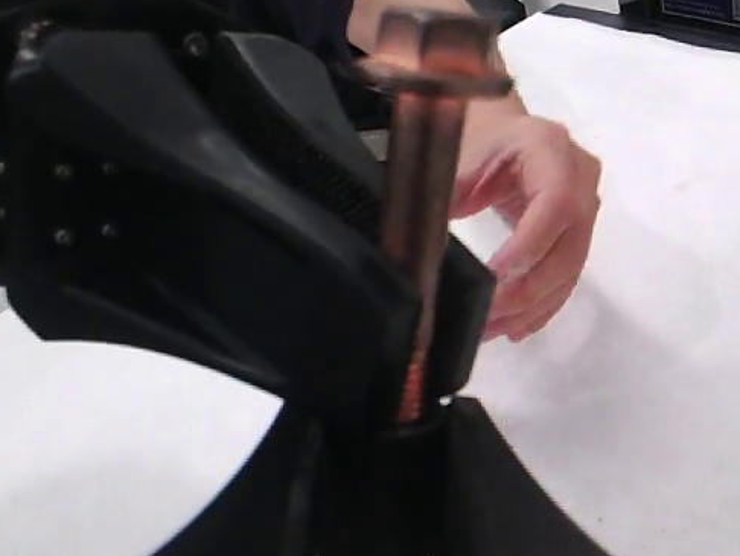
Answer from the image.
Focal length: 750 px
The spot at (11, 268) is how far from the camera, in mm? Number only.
124
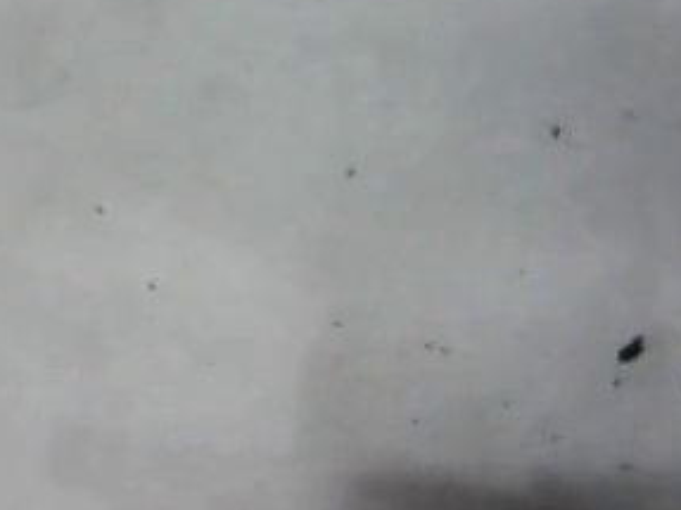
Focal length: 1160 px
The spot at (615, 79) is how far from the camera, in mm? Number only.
120
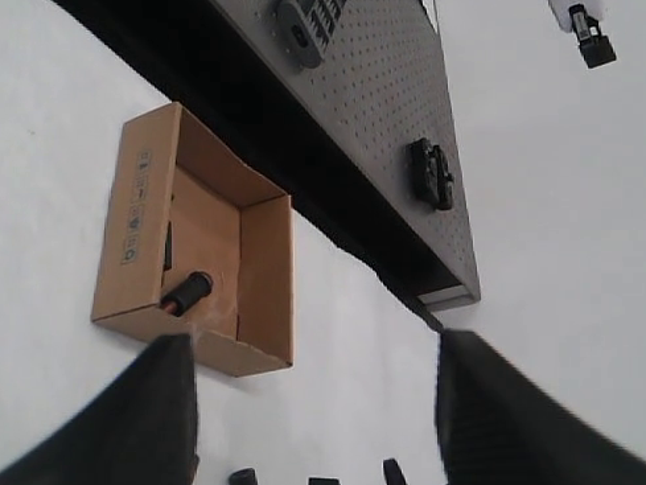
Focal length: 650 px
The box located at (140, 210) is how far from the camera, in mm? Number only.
405
